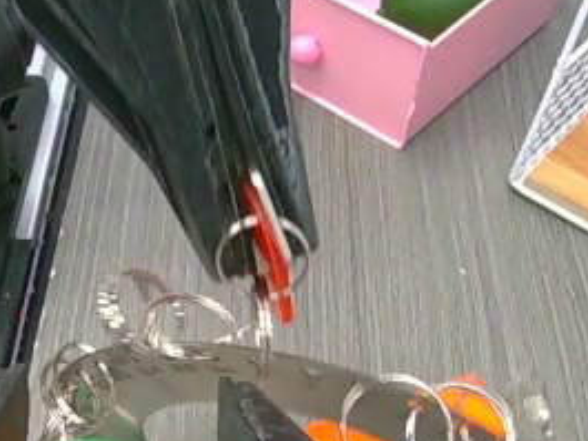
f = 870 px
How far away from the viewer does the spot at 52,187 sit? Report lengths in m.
0.491
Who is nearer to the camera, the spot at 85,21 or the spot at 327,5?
spot at 85,21
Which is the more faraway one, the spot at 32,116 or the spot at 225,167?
spot at 32,116
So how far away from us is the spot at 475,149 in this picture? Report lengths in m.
0.530
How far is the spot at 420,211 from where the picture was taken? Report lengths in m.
0.496
